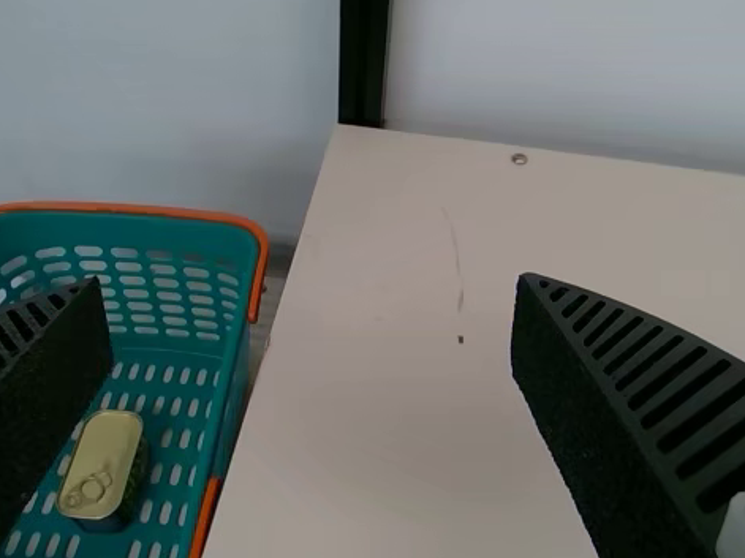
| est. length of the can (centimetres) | 10.4 |
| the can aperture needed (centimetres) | 6.4 |
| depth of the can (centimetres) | 52.4 |
